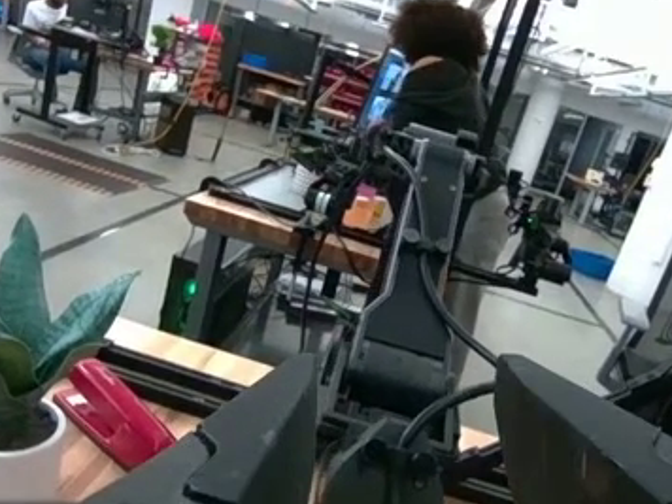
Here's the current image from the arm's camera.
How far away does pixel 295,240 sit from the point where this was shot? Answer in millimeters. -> About 1798 millimeters.
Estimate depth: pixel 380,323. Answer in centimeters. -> I'd estimate 39.2 centimeters.
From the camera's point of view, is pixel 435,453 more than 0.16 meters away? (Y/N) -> Y
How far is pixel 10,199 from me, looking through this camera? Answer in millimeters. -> Roughly 3892 millimeters.
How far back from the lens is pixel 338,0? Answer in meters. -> Roughly 5.189 meters from the viewpoint.
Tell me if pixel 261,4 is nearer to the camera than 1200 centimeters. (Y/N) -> Y
